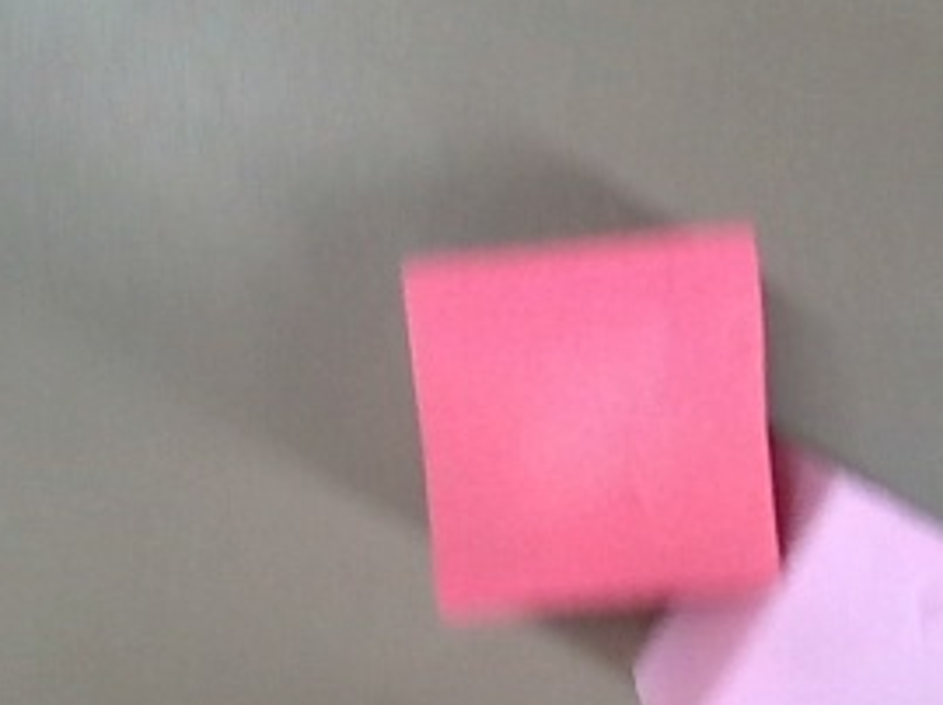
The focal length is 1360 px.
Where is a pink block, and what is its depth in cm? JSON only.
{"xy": [588, 371], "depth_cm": 23.1}
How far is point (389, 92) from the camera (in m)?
0.285
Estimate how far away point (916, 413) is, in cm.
29.1
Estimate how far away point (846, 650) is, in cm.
23.7
